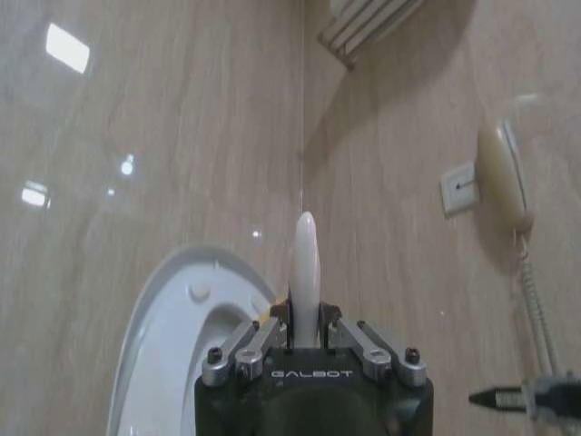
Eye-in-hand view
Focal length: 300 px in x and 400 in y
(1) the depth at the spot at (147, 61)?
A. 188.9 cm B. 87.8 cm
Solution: B. 87.8 cm
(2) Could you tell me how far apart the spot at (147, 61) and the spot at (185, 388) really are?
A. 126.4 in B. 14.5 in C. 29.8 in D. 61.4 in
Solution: C. 29.8 in
